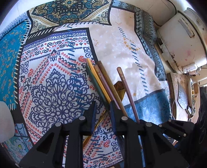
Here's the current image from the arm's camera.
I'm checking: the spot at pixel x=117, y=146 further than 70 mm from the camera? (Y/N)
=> Y
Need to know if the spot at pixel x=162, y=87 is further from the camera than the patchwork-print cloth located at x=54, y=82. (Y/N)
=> Y
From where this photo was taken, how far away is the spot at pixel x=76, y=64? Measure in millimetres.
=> Approximately 132 mm.
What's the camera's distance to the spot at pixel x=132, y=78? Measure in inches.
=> Roughly 6.4 in.
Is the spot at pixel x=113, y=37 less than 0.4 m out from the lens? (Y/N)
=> Y
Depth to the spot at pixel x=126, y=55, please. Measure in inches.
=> 6.7 in from the camera.
